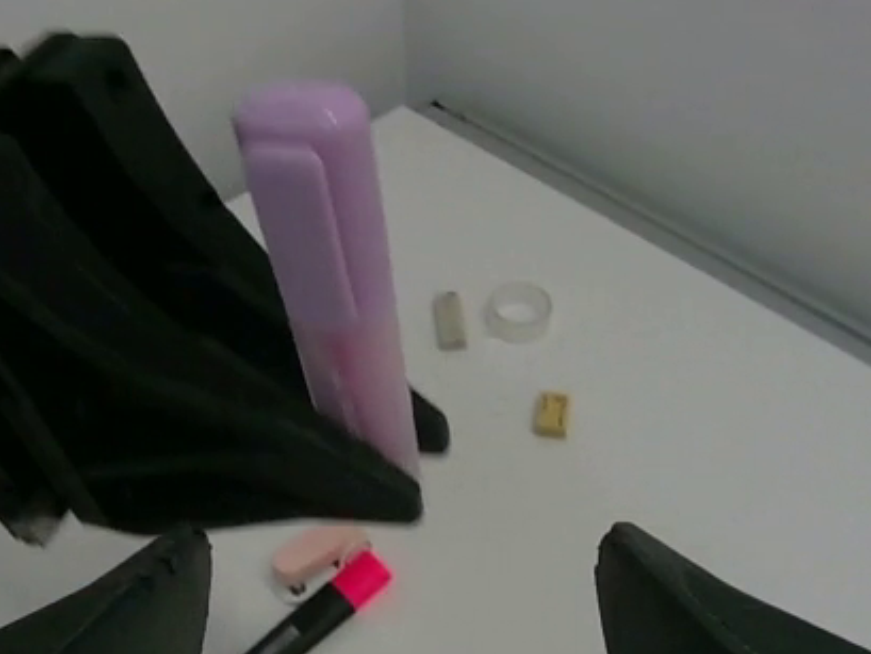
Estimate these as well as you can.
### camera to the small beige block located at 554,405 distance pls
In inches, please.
~24 inches

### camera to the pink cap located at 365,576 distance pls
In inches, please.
~20 inches

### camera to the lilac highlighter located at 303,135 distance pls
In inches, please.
~6 inches

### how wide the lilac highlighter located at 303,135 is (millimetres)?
~22 millimetres

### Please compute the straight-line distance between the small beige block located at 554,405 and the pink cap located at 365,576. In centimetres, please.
~19 centimetres

